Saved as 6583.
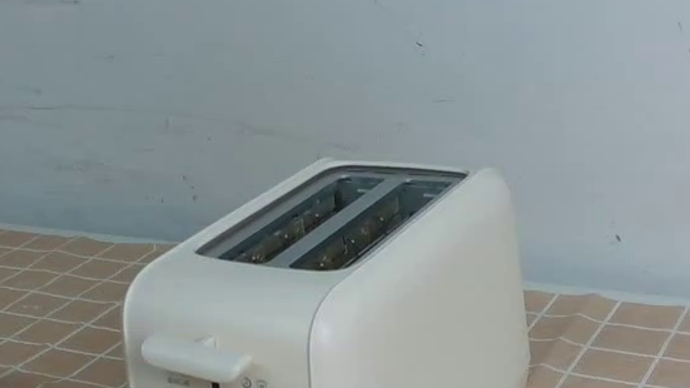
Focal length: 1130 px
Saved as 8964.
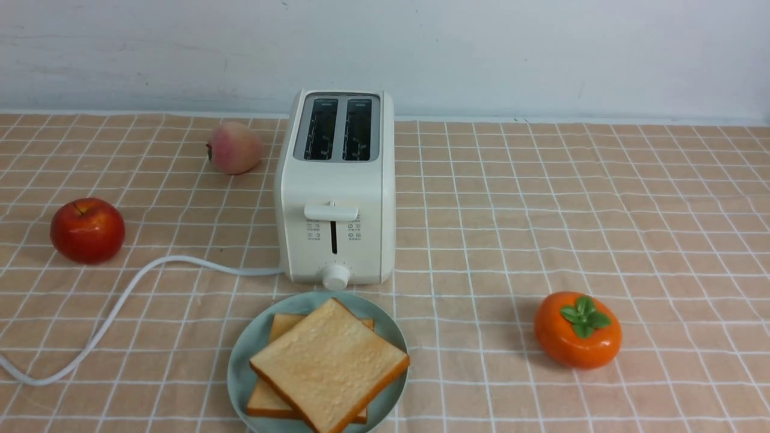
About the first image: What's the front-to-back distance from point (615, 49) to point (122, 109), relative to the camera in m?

0.246

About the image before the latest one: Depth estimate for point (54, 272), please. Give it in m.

1.059

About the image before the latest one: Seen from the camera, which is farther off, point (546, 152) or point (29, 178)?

point (29, 178)

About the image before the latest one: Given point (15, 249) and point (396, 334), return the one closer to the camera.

point (396, 334)

